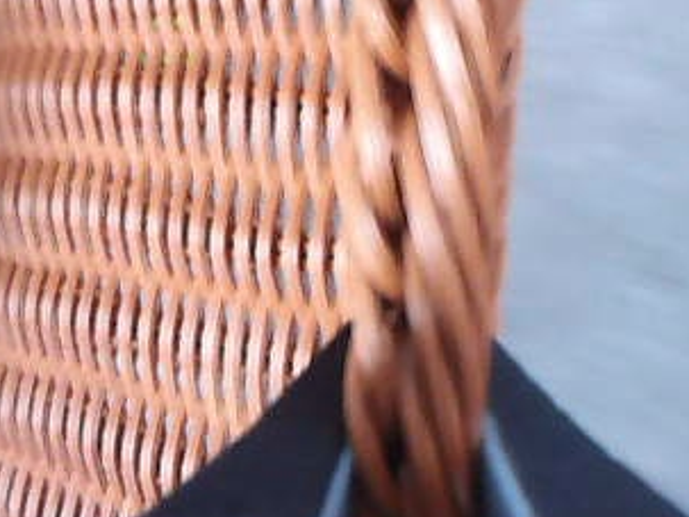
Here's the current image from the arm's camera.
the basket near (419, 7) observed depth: 0.09 metres
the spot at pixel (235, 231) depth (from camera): 0.21 metres
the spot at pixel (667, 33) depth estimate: 0.30 metres
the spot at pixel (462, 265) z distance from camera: 0.09 metres
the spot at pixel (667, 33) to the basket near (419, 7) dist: 0.23 metres
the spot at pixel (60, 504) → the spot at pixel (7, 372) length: 0.03 metres
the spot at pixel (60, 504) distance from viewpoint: 0.24 metres
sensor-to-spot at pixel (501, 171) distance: 0.10 metres
